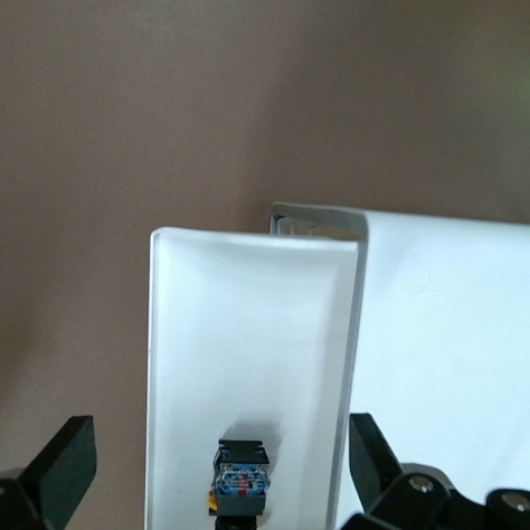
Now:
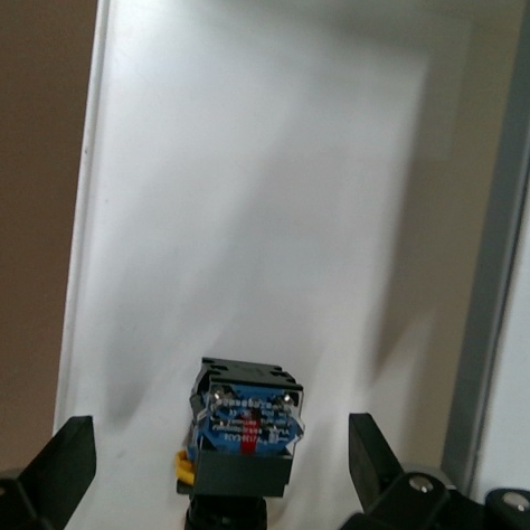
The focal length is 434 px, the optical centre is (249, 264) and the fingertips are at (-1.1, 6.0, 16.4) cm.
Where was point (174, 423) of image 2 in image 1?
[206, 474]
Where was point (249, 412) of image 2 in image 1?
[242, 476]
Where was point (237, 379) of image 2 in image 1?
[234, 460]
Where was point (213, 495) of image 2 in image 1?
[227, 515]
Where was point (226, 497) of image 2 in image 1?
[234, 516]
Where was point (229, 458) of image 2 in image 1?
[233, 498]
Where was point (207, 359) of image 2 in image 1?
[221, 441]
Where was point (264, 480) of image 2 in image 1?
[252, 507]
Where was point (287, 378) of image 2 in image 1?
[263, 454]
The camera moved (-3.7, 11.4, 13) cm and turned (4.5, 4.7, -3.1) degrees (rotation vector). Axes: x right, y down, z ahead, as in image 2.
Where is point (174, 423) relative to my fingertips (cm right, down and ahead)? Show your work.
In image 1: (206, 474)
Lens distortion: small
With the camera's turn undone = (206, 474) rotated by (-4.5, -4.7, 3.1) degrees = (154, 517)
Parallax in y = 517 - 423 = 94 px
Pixels from centre = 517 - 264 = 253 px
Depth = (focal length × move down - pixels from centre × move ahead) / parallax = (434 × 11.4 - 253 × 13) / 94 = (4947.6 - 3289) / 94 = 1658.6 / 94 = 17.6 cm
Right of the camera = (x - centre x) × depth / focal length = (174 - 249) × 17.6 / 434 = -3.0 cm
Down from the camera = (y - centre y) × depth / focal length = (423 - 264) × 17.6 / 434 = 6.4 cm
Offset = (right, down, depth) - fingertips = (-3.0, 6.4, 17.6) - (-1.1, 6.0, 16.4) = (-1.9, 0.4, 1.2) cm
Between the fingers? maybe
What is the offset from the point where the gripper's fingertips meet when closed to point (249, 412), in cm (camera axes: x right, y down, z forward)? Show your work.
In image 1: (242, 476)
Lens distortion: small
With the camera's turn undone = (242, 476) rotated by (-4.5, -4.7, 3.1) degrees = (192, 520)
Parallax in y = 520 - 412 = 108 px
Pixels from centre = 520 - 264 = 256 px
Depth = (focal length × move down - pixels from centre × move ahead) / parallax = (434 × 11.4 - 256 × 13) / 108 = (4947.6 - 3328) / 108 = 1619.6 / 108 = 15.0 cm
Right of the camera = (x - centre x) × depth / focal length = (249 - 249) × 15.0 / 434 = 0.0 cm
Down from the camera = (y - centre y) × depth / focal length = (412 - 264) × 15.0 / 434 = 5.1 cm
Offset = (right, down, depth) - fingertips = (0.0, 5.1, 15.0) - (-1.1, 6.0, 16.4) = (1.1, -0.9, -1.4) cm
Between the fingers? yes
